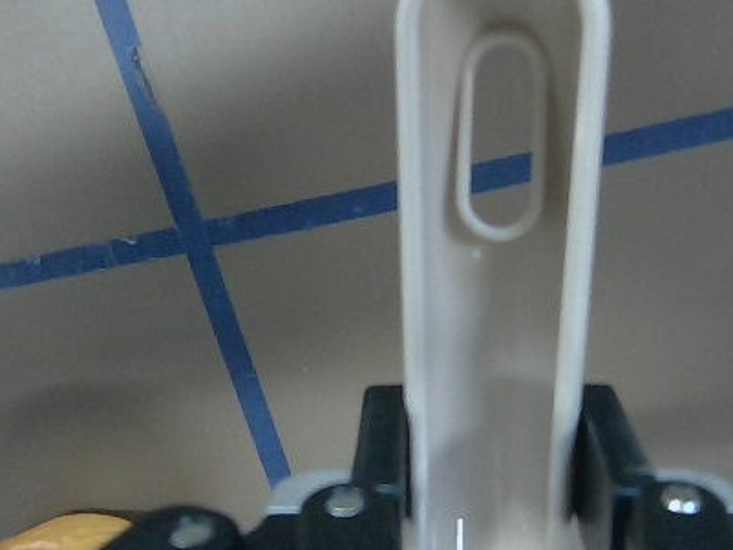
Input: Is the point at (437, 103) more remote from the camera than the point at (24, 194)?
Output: No
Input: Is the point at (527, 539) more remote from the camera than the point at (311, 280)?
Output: No
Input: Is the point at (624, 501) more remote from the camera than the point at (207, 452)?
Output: No
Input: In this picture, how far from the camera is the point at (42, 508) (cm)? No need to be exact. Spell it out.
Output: Thirty-three centimetres
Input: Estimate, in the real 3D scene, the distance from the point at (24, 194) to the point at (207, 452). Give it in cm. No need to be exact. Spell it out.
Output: Eleven centimetres
